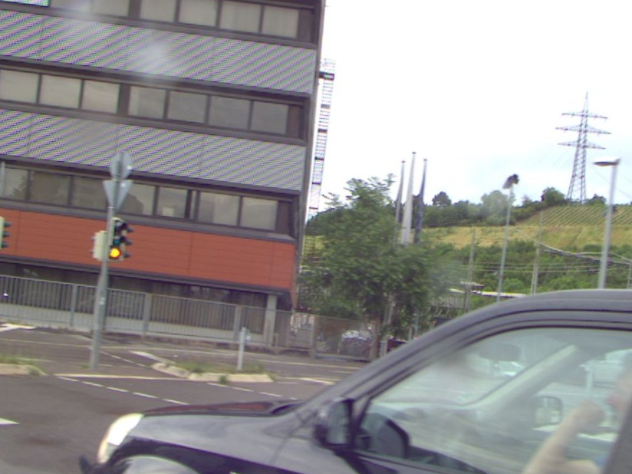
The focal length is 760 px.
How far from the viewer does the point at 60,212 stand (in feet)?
103

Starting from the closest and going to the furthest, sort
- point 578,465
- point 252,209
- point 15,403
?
1. point 578,465
2. point 15,403
3. point 252,209

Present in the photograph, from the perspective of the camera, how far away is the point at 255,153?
32061mm

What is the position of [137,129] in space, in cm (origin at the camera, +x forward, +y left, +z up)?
(3212, 747, 426)

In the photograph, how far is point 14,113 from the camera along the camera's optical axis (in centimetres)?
3204

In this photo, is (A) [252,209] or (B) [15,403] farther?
(A) [252,209]

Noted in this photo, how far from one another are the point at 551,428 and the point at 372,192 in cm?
2938

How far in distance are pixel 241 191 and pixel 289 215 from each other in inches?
122

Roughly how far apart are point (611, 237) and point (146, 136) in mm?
20011

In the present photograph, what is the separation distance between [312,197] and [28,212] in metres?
31.9

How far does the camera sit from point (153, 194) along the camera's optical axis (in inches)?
1277

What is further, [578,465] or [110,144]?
[110,144]

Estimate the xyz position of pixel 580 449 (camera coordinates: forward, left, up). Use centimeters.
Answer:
(337, -120, -93)

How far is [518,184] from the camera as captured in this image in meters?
38.0

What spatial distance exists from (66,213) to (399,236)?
13.8 meters

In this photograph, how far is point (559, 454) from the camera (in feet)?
11.3

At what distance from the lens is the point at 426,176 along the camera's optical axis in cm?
3358

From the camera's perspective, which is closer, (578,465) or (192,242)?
(578,465)

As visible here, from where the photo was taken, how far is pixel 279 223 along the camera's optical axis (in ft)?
106

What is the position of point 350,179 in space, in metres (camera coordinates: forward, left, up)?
(32.77, -1.47, 2.29)

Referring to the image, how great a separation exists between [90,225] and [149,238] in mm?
2485

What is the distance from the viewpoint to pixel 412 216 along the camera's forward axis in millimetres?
32633

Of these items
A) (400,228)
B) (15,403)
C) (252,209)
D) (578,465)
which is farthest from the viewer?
(252,209)
